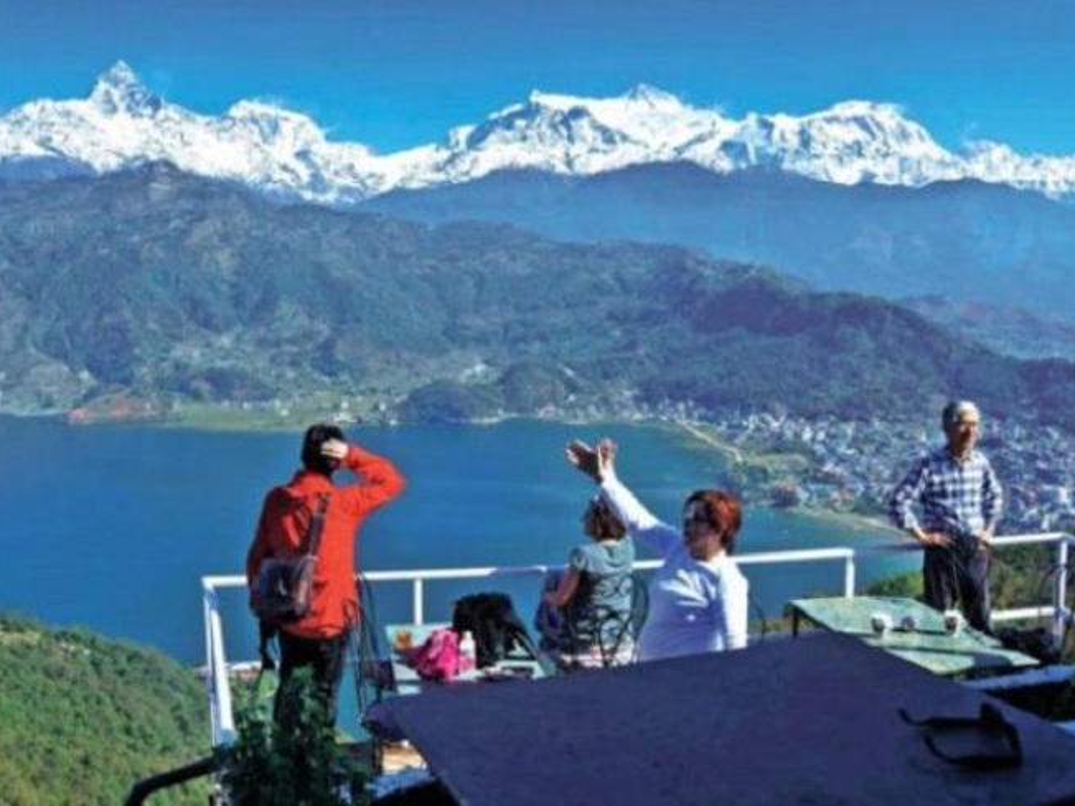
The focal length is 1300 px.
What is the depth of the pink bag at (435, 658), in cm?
473.4
